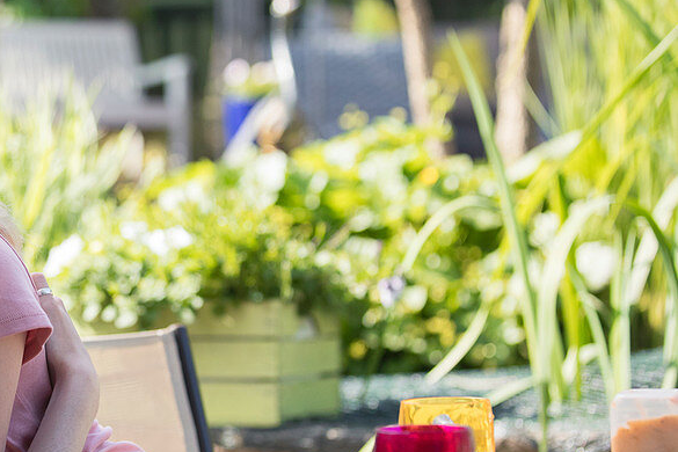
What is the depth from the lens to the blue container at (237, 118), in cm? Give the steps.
Edges: (257, 98), (225, 144)
Physical size across the line of sight ≈ 28.1 cm
Size in the image = √((257 − 225)² + (144 − 98)²) = 56 px
Focal length ≈ 3130 px
Distance from the camera = focal length × physical size ÷ size in the image = 3130 × 28.1 ÷ 56 = 1570.6 cm
